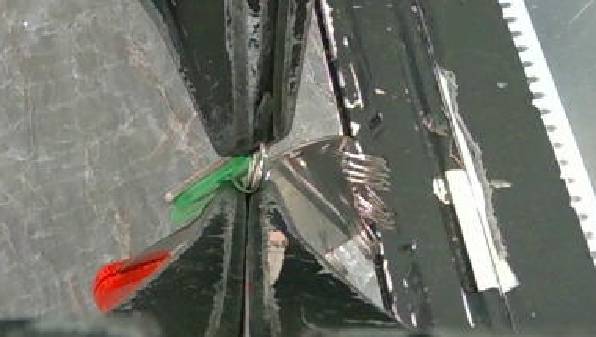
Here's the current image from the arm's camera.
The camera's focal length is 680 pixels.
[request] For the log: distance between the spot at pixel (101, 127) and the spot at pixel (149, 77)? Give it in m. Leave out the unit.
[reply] 0.044
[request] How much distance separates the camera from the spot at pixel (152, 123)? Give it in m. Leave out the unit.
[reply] 0.418
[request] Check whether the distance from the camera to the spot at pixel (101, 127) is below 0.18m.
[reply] No
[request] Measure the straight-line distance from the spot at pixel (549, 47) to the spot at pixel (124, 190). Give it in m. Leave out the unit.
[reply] 0.277
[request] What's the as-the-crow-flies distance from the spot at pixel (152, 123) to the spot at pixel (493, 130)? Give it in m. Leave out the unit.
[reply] 0.206
